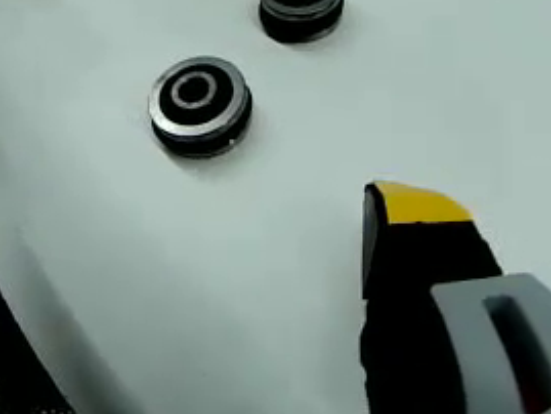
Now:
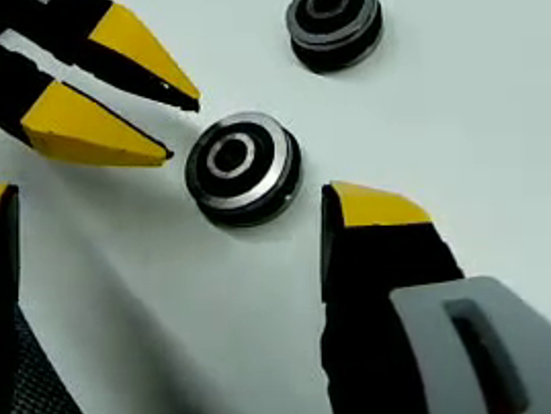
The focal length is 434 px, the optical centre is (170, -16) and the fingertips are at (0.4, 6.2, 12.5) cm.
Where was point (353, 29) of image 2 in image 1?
[318, 9]
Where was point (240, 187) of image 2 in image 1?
[197, 119]
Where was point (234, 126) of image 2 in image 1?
[201, 66]
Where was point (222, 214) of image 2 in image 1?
[176, 139]
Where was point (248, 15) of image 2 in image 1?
out of view
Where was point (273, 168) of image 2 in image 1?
[229, 109]
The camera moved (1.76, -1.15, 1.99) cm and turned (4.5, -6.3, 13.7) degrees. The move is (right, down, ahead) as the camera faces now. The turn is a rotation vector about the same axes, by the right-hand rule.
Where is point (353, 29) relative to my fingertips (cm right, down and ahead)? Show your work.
In image 1: (318, 9)
Lens distortion: too large to triangulate
Depth by eye ≈ 16.1 cm
Right of the camera ≈ 7.3 cm
Down from the camera ≈ 1.8 cm
Offset = (right, down, depth) - fingertips = (7.3, 1.8, 16.1) - (0.4, 6.2, 12.5) = (6.9, -4.4, 3.6) cm
Between the fingers? no
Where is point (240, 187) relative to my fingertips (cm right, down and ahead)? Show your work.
In image 1: (197, 119)
Lens distortion: too large to triangulate
Depth by eye ≈ 13.4 cm
Right of the camera ≈ 2.4 cm
Down from the camera ≈ 6.9 cm
Offset = (right, down, depth) - fingertips = (2.4, 6.9, 13.4) - (0.4, 6.2, 12.5) = (2.0, 0.7, 0.9) cm
Between the fingers? maybe
